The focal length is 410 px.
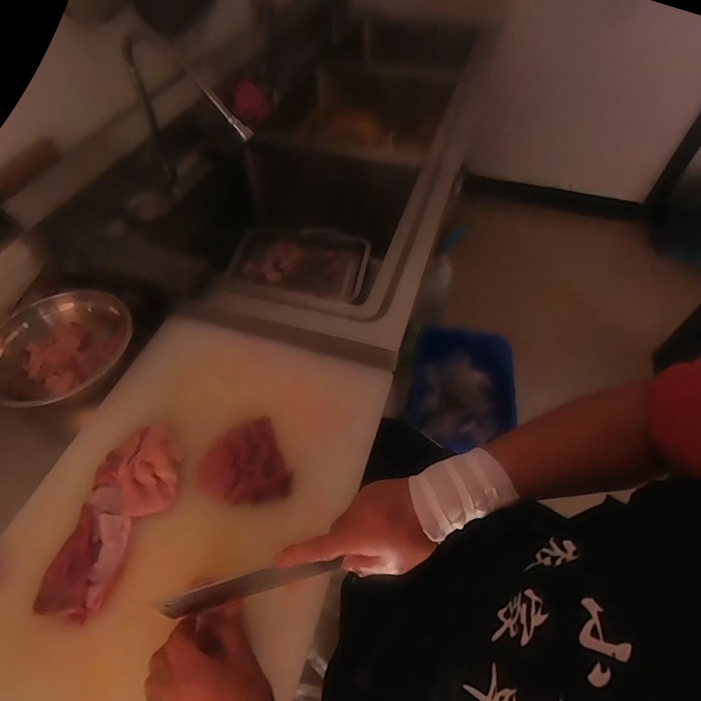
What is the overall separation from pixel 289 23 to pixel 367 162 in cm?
53.5

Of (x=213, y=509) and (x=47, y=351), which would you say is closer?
(x=213, y=509)

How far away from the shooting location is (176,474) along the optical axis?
21.15 inches

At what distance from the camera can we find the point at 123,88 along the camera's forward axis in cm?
72.6

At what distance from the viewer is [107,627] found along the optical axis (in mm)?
443

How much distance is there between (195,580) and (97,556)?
0.380 feet

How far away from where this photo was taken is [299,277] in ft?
3.217

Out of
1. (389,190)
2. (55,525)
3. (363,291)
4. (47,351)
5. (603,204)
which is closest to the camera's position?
(55,525)

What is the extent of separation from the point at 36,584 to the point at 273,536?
0.865 ft

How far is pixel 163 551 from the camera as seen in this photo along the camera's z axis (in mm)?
495

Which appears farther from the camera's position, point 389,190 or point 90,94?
point 389,190

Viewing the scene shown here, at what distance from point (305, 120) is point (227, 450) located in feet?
3.887

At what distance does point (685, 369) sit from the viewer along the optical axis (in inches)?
13.78

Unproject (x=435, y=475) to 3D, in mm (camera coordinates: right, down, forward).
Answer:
(85, 124, 410)

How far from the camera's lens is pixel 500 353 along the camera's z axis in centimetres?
128.4

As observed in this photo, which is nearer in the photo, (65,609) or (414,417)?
(65,609)

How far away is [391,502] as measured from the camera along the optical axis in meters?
0.396

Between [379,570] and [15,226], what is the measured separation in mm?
768

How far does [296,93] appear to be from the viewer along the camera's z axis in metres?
1.309

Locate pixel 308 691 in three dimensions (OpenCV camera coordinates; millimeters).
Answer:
(-91, 740, 896)

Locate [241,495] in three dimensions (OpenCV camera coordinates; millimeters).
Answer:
(-133, 177, 503)

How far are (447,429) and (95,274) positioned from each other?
1164 mm

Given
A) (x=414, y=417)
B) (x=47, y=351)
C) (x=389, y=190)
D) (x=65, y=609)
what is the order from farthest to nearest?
(x=414, y=417) → (x=389, y=190) → (x=47, y=351) → (x=65, y=609)
